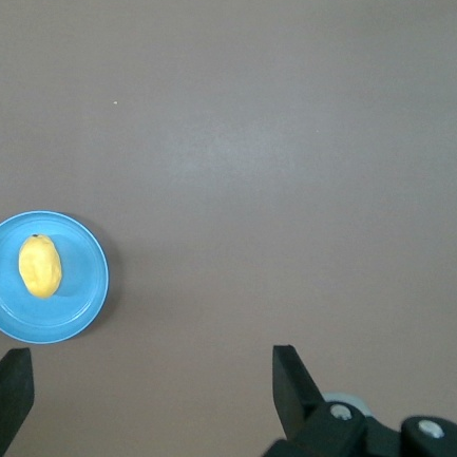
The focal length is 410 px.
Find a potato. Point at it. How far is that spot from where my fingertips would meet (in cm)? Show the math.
Where the fingertips would meet: pixel (152, 354), depth ≈ 16.4 cm
Potato: pixel (40, 265), depth ≈ 56.1 cm
Forward = object depth − fingertip depth = 56.1 − 16.4 = 39.7 cm
Right of the fingertips ≈ -18.1 cm
Down from the fingertips ≈ 2.3 cm
Total distance = √(forward² + right² + down²) = √(39.7² + (-18.1)² + 2.3²) = 43.7 cm
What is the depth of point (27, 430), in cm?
63.0
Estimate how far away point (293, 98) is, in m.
0.630
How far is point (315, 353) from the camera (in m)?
0.645
